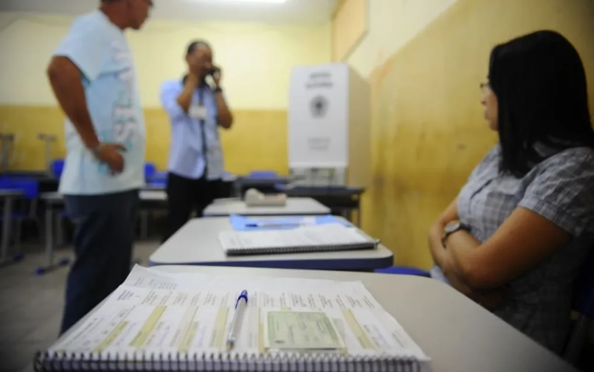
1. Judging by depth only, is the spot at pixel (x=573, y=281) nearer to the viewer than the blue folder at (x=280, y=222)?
Yes
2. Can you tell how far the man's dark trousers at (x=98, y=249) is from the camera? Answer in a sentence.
The distance between the lens and the man's dark trousers at (x=98, y=249) is 172.2 cm.
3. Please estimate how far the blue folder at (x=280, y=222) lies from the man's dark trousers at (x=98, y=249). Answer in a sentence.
The 3D distance between the blue folder at (x=280, y=222) and the man's dark trousers at (x=98, y=249) comes to 69.8 cm.
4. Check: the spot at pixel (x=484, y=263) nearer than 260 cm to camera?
Yes
